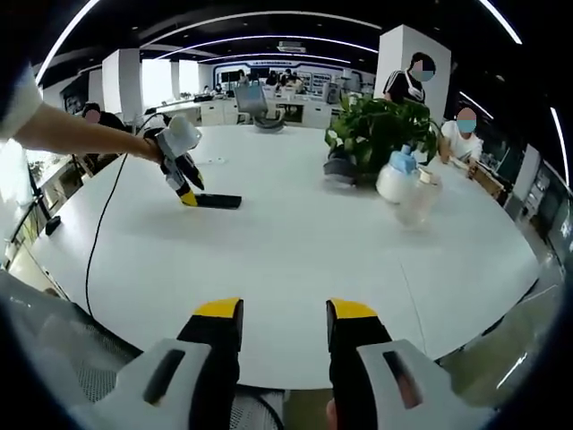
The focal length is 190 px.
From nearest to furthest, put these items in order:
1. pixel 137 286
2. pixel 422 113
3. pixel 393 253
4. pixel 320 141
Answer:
pixel 137 286, pixel 393 253, pixel 422 113, pixel 320 141

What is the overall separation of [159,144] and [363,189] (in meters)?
0.525

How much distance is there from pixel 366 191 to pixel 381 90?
3.048 metres

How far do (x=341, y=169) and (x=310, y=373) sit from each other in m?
0.458

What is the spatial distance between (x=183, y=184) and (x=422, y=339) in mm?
532

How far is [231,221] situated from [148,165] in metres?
0.554

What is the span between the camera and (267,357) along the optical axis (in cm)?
18.9

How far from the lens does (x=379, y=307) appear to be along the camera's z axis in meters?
0.247

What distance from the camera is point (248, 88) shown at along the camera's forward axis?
81.65 inches

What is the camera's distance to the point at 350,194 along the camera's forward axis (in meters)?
0.491

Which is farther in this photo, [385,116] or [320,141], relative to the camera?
[320,141]

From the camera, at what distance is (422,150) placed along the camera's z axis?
1.552 feet

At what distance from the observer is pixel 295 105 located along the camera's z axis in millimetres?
2413

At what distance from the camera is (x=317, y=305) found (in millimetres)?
253

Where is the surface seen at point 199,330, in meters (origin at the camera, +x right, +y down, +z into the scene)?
(-0.043, 0.058, 0.075)

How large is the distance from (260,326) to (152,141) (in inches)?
14.68

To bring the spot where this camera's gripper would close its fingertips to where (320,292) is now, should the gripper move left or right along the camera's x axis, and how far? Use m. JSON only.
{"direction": "right", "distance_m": 0.042}

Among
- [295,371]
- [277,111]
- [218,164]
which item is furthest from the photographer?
[277,111]

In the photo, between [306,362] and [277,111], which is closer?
[306,362]

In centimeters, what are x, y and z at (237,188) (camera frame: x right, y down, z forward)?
(-12.6, -7.0, 48.6)

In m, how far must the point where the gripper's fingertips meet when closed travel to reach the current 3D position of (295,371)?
0.148

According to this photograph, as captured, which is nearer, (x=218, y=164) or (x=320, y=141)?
(x=218, y=164)

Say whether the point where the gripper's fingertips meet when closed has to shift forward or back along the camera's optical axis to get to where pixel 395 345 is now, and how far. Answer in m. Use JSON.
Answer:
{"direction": "back", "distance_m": 0.072}

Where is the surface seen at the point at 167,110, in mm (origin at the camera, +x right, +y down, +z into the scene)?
(-2040, -1818, 2442)

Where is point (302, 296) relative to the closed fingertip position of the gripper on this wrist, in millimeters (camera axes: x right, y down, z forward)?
(14, 68, 137)

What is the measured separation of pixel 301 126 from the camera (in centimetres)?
254.8

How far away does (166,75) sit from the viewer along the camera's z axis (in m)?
3.626
